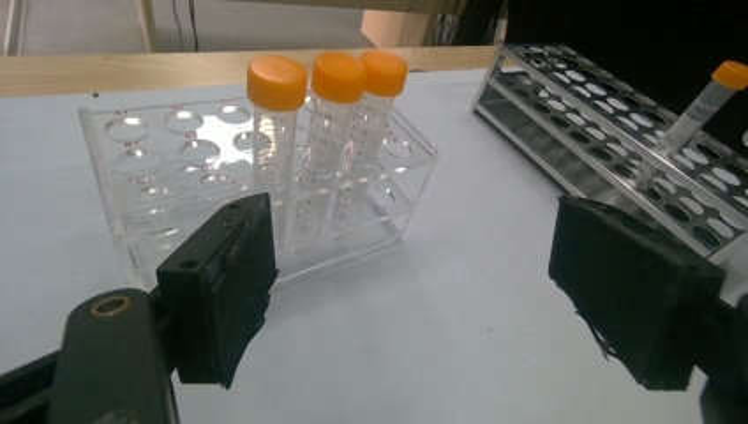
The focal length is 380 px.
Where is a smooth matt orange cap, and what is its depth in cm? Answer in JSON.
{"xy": [385, 66], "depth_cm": 15.6}
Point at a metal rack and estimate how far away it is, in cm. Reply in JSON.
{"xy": [526, 101], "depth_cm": 35.3}
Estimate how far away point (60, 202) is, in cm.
21.7
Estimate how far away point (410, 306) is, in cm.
22.4
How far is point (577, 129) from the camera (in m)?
0.334
